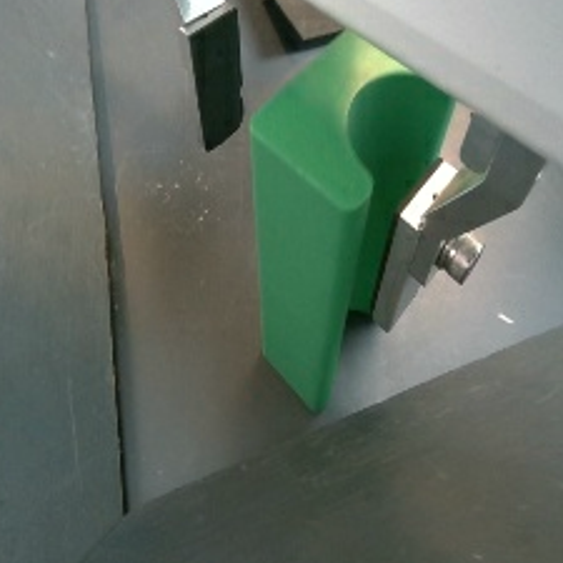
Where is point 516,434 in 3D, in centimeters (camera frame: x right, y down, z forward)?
(7.5, 3.7, 12.4)

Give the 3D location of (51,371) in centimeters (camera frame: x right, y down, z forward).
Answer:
(-9.0, 2.6, 15.0)

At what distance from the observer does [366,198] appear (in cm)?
9.2

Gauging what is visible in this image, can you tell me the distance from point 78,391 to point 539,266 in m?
0.23

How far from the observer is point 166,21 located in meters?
0.30

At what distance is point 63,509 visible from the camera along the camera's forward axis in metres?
0.13

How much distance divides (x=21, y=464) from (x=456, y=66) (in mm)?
152

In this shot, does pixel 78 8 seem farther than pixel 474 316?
Yes

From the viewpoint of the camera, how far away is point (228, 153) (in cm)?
24.1

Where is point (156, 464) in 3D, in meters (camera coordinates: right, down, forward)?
(-0.053, 0.058, 0.164)

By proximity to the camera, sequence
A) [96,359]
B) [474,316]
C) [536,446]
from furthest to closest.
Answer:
[474,316]
[96,359]
[536,446]

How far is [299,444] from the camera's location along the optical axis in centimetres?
16.0

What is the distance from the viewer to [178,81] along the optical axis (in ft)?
0.89

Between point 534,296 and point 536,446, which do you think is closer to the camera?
point 536,446

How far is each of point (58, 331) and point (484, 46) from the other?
16.4cm

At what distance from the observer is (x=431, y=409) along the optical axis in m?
0.15

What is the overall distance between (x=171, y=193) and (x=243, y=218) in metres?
0.05

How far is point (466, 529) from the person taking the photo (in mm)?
98

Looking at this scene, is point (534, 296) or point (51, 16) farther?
point (51, 16)

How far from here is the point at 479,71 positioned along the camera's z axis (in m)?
0.06

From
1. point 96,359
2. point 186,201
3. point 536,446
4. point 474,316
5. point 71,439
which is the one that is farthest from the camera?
point 186,201

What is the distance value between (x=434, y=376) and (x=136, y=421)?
0.14 metres
